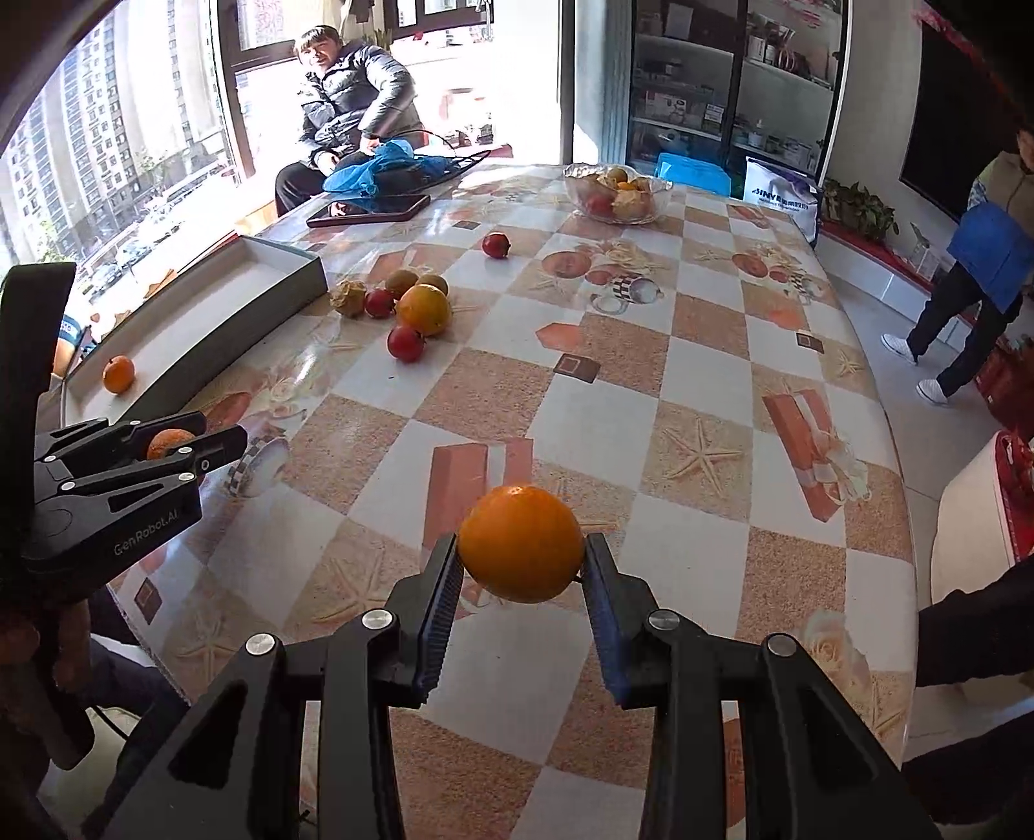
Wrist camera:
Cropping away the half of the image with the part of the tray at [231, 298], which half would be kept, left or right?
Right.
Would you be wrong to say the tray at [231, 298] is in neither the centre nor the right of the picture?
No.
